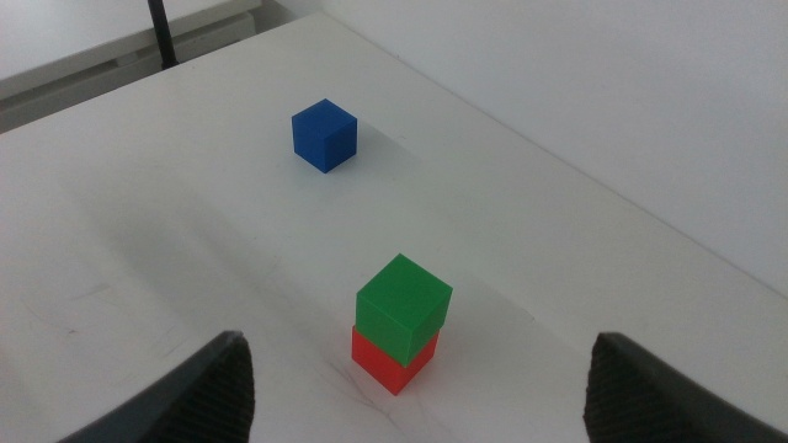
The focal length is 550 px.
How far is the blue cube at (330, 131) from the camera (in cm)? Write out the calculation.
Real span ≈ 7.7 cm
Endpoints: (296, 153), (353, 117)
Apparent span = √((353 - 296)² + (153 - 117)²) = 67 px
Distance from the camera = focal length · real span / apparent span = 550 · 7.7 / 67 = 63.2 cm
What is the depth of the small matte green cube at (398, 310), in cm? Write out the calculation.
Real span ≈ 6.6 cm
Endpoints: (374, 342), (428, 272)
Apparent span = √((428 - 374)² + (342 - 272)²) = 88 px
Distance from the camera = focal length · real span / apparent span = 550 · 6.6 / 88 = 41.2 cm
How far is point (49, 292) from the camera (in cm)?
48.3
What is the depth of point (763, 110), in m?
0.486
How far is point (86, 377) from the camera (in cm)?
43.4
